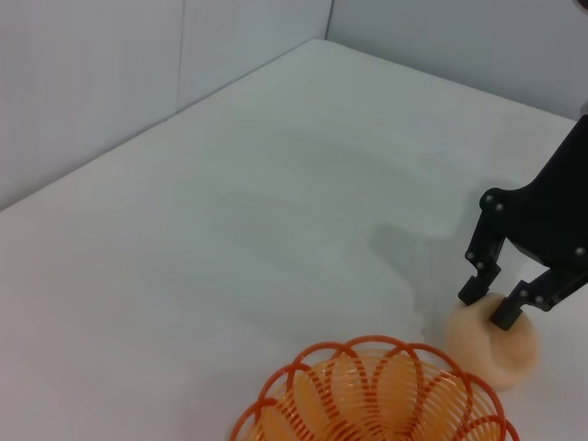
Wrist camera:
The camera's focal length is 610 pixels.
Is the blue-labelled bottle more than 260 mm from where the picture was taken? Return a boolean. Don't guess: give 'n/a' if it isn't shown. n/a
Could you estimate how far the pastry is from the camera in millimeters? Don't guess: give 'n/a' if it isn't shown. About 393 mm
